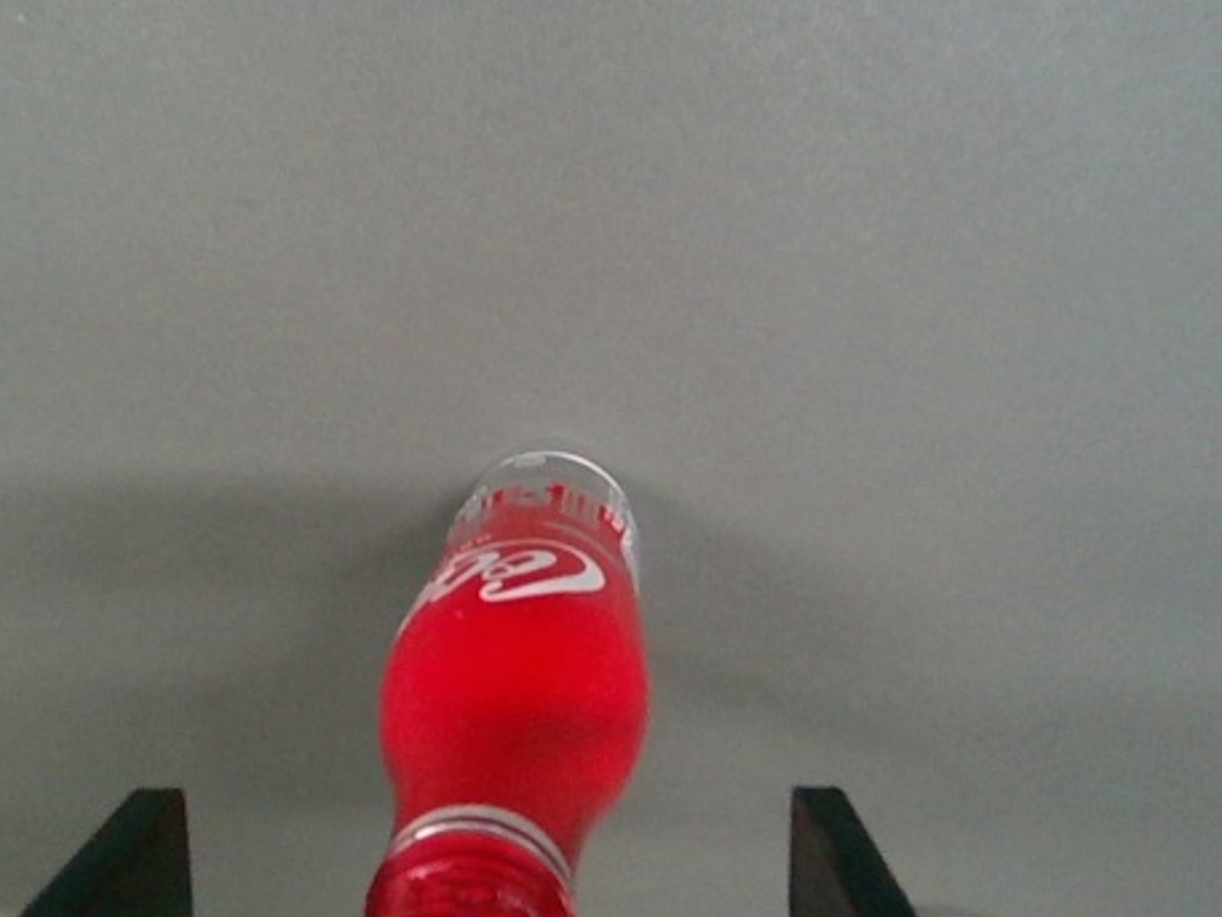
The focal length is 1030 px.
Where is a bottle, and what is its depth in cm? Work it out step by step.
Pixel: (514, 693)
Edge pixels: (384, 754), (626, 780)
Size in the image = √((626 − 384)² + (780 − 754)²) = 243 px
Actual size ≈ 3.8 cm
Depth = focal length × actual size / size in the image = 1030 × 3.8 / 243 = 16.1 cm
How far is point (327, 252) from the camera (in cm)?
28.8
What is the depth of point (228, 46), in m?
0.277
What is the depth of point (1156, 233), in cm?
27.9
